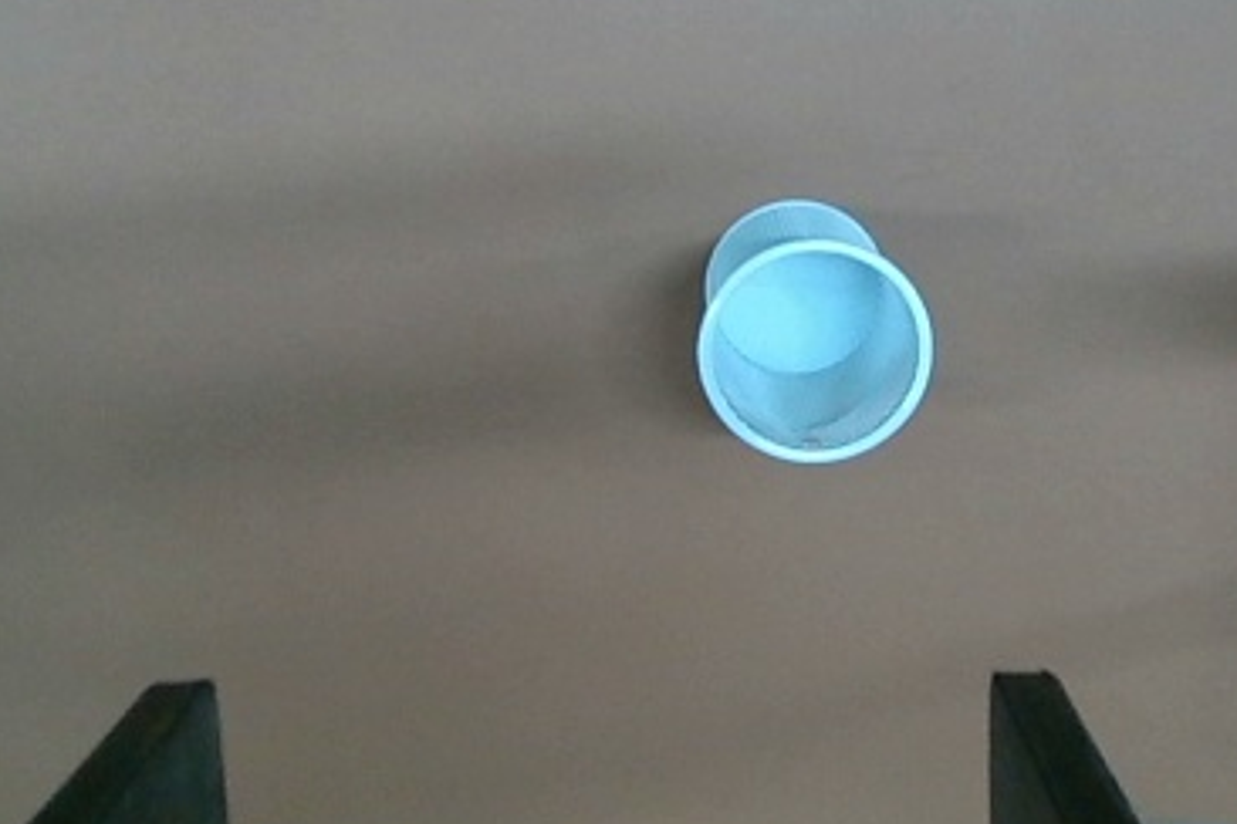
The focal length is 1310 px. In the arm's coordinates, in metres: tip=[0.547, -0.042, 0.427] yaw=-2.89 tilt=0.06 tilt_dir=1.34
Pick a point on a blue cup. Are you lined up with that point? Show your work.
Blue cup: pixel (816, 336)
Where the gripper would land: (687, 195)
Gap right in the image ~ 0.057 m
Gap up in the image ~ -0.062 m
Image right, in the arm's axes = (cos(yaw), sin(yaw)) = (cos(-2.89), sin(-2.89)) = (-0.969, -0.249)
Image up, in the arm's axes = (-sin(yaw), cos(yaw)) = (0.249, -0.969)
Move = gap right * image right + gap up * image up = 0.057 * (-0.969, -0.249) + (-0.062) * (0.249, -0.969) = (-0.071, 0.046) m
New position = tip + move = (0.547, -0.042) + (-0.071, 0.046) = (0.476, 0.004) m
Length of the move = sqrt((-0.071)**2 + 0.046**2) = 0.085 m
Lined up (within 0.02 m)? 0.085 >= 0.02, so no
